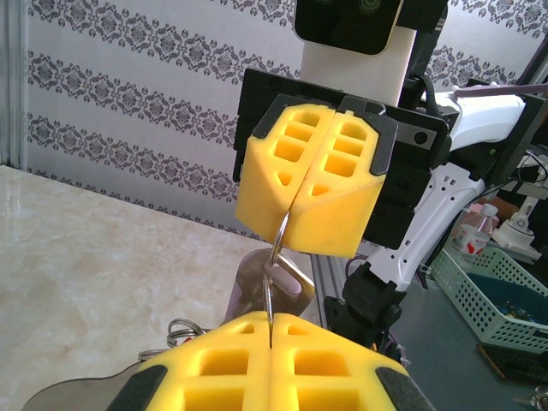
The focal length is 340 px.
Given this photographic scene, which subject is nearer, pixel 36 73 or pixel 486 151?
pixel 486 151

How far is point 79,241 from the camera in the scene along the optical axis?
0.591 meters

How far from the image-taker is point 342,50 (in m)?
0.159

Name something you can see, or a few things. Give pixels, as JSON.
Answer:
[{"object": "keyring", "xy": [278, 248]}, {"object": "lilac key", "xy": [288, 279]}]

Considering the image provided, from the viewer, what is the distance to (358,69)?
0.527ft

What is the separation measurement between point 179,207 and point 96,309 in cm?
38.4

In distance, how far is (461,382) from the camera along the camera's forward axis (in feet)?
1.893

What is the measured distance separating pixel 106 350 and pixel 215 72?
0.544 m

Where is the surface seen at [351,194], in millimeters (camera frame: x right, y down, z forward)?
(26, -4, 107)

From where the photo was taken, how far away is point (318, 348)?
2.85 inches

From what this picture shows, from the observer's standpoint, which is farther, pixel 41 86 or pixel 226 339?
pixel 41 86

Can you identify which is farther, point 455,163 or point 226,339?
point 455,163

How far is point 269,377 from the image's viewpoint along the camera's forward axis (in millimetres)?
62

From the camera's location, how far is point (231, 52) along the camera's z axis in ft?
2.223

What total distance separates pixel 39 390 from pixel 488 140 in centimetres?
58.4

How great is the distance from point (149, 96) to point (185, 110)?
3.20 inches

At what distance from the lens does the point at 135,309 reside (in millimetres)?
501

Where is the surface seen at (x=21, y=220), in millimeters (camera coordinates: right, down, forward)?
(-436, 22, 589)
